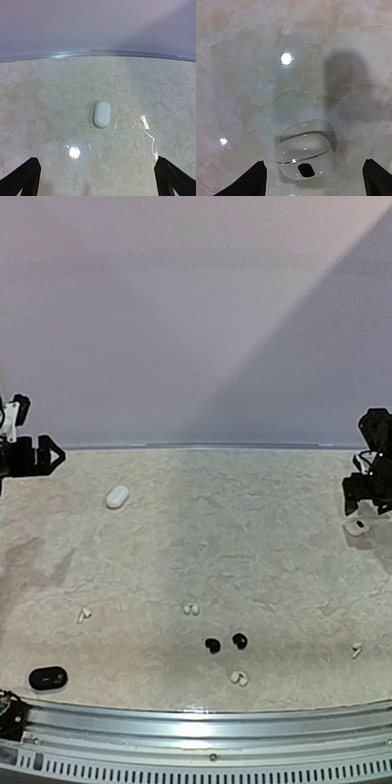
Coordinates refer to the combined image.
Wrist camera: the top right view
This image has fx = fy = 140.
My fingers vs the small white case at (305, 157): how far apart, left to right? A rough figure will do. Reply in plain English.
Maybe 9 mm to the left.
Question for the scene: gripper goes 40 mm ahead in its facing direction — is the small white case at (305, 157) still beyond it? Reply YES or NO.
NO.
